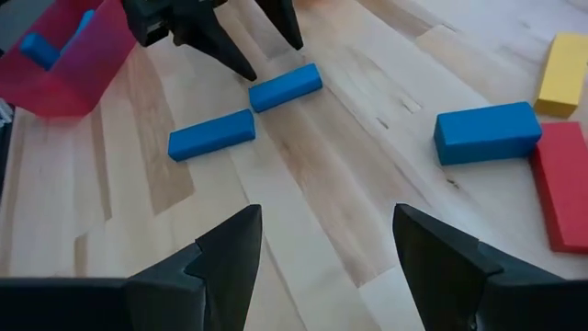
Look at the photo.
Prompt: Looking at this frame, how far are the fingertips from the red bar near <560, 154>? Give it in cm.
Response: 19.0

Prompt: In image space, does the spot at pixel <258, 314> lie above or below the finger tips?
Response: below

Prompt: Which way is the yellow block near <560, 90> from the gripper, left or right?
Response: right

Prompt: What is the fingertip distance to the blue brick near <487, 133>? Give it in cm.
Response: 15.9

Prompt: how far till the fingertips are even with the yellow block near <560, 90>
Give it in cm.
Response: 13.2

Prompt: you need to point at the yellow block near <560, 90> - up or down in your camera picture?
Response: up

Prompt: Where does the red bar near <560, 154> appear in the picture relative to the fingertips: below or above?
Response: above

